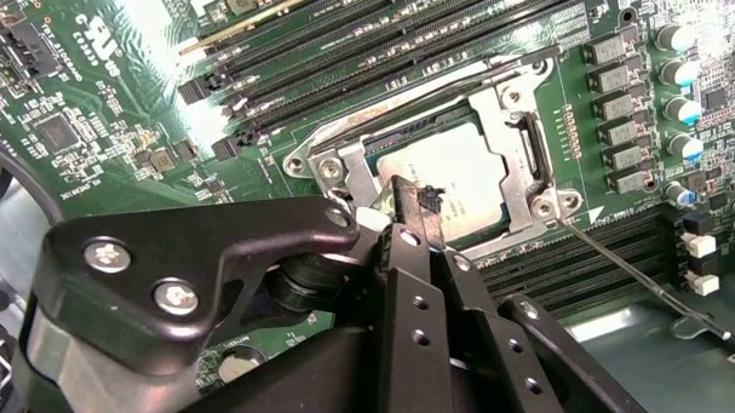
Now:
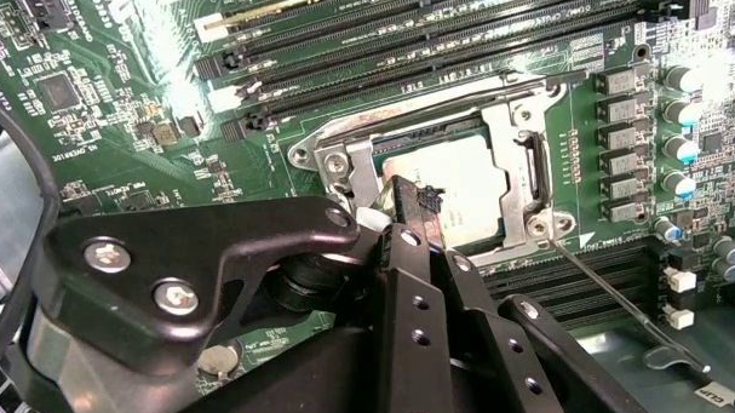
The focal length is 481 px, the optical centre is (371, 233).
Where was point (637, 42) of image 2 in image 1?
[621, 7]
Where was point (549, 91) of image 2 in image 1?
[535, 69]
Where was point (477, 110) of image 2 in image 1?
[464, 98]
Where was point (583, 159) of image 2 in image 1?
[581, 133]
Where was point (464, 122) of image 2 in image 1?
[453, 112]
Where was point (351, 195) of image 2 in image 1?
[350, 198]
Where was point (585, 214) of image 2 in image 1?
[591, 189]
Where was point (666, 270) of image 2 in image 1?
[683, 236]
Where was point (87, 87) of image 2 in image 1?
[84, 125]
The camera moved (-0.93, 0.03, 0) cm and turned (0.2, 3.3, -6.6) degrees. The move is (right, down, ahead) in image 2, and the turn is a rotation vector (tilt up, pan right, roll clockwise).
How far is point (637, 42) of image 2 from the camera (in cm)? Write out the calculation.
Same point in image 1: (621, 7)
Lens distortion: small
With the camera's turn undone = (621, 7) rotated by (-0.2, -3.3, 6.6) degrees = (610, 43)
Shift in x = 610 - 637 = -27 px
Pixels from centre = 610 - 371 = 239 px
Depth = (focal length · move right - pixels from centre · move ahead) / shift = (481 · (-0.93) - 239 · 0) / (-27) = (-447.33 - 0) / (-27) = -447.33 / (-27) = 16.6 cm
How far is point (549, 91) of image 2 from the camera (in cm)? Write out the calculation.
Same point in image 1: (535, 69)
Lens distortion: small
With the camera's turn undone = (535, 69) rotated by (-0.2, -3.3, 6.6) degrees = (522, 92)
Shift in x = 522 - 549 = -27 px
Pixels from centre = 522 - 371 = 151 px
Depth = (focal length · move right - pixels from centre · move ahead) / shift = (481 · (-0.93) - 151 · 0) / (-27) = (-447.33 - 0) / (-27) = -447.33 / (-27) = 16.6 cm
